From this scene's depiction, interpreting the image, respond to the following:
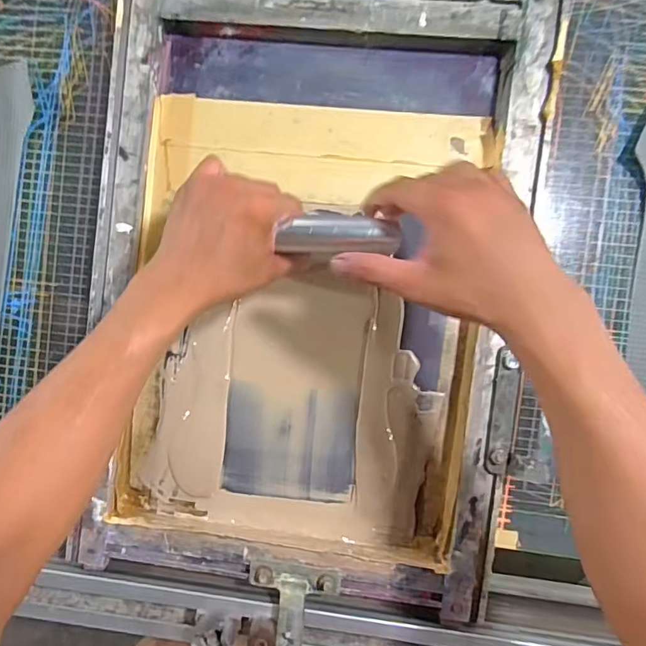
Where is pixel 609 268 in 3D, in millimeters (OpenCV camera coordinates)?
(261, -48, 498)

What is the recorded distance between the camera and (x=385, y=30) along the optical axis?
476 mm

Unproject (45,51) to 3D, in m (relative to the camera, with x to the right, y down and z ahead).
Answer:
(-0.278, -0.269, 0.485)

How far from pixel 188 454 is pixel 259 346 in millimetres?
131

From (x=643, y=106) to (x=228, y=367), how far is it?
445 millimetres

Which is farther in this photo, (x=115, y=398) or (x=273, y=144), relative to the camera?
(x=273, y=144)

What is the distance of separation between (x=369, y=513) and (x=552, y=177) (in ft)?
1.193

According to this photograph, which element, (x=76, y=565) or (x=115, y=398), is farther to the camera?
(x=76, y=565)

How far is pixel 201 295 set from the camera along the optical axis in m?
0.335

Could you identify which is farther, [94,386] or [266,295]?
[266,295]

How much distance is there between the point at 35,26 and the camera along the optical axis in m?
0.488

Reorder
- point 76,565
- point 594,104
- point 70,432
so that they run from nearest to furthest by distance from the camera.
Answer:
point 70,432, point 76,565, point 594,104

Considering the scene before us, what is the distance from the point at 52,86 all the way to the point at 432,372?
470 mm

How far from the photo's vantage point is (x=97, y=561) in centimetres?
45.1

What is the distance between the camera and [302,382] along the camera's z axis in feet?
1.594

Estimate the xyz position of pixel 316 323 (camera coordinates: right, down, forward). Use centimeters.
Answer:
(-0.9, 0.2, 48.3)

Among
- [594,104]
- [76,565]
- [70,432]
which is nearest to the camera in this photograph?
[70,432]

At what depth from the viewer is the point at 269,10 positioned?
1.528ft

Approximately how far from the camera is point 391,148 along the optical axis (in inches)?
19.45

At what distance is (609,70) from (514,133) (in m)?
0.114

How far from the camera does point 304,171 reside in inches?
19.34

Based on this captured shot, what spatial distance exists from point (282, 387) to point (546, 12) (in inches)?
15.77

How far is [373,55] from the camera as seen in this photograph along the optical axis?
0.501 m
